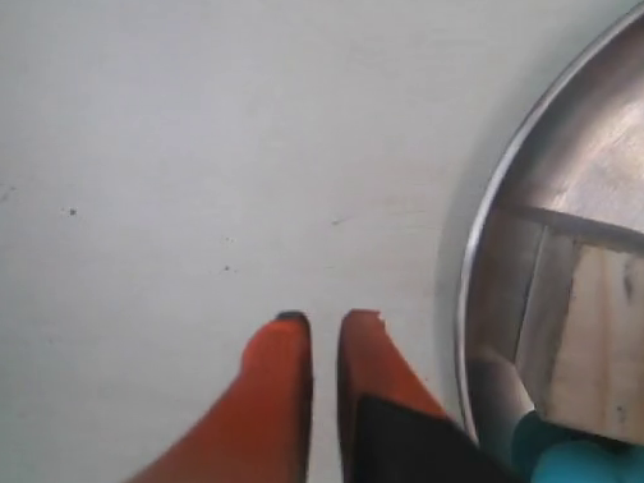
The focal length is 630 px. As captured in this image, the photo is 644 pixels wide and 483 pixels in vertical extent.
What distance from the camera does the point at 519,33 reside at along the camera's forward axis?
21.5 cm

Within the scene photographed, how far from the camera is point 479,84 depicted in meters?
0.219

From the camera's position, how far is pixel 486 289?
22.0 cm

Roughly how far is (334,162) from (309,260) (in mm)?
38

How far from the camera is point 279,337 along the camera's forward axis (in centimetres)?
10.4

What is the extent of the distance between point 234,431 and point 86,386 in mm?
201

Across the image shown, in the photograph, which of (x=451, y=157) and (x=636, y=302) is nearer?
(x=636, y=302)

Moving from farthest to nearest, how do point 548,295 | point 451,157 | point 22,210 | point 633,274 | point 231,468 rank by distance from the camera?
point 22,210
point 451,157
point 548,295
point 633,274
point 231,468

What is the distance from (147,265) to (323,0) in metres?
0.121

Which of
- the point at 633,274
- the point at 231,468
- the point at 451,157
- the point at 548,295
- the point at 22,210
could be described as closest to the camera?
the point at 231,468

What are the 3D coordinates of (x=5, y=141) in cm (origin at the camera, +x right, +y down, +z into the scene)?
(-12.6, -4.0, 24.9)

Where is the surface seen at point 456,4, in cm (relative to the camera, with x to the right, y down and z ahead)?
(4.7, -8.3, 21.6)

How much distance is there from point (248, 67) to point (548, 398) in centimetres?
15.0

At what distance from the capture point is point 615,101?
0.695ft

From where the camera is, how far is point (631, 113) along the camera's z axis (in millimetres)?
213

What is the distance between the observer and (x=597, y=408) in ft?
0.586

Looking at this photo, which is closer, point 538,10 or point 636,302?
point 636,302

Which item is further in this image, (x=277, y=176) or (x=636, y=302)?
(x=277, y=176)

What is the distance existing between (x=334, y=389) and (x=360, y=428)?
0.166 metres

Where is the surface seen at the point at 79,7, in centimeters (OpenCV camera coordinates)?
(-9.3, -9.0, 23.7)

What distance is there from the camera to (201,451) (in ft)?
0.242

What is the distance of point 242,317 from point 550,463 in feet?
0.386

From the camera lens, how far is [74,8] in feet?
0.780
